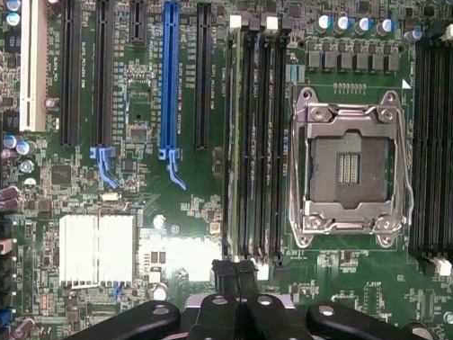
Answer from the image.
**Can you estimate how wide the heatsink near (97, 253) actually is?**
Approximately 4.4 cm

